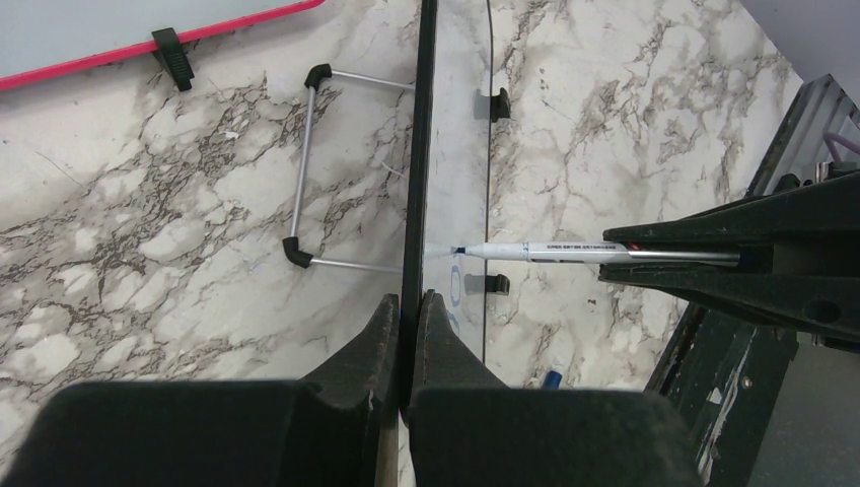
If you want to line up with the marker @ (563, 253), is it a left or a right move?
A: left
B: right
B
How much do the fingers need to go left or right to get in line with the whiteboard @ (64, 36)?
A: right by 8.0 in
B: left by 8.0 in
B
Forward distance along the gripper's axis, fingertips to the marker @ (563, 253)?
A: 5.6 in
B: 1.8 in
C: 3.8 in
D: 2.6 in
B
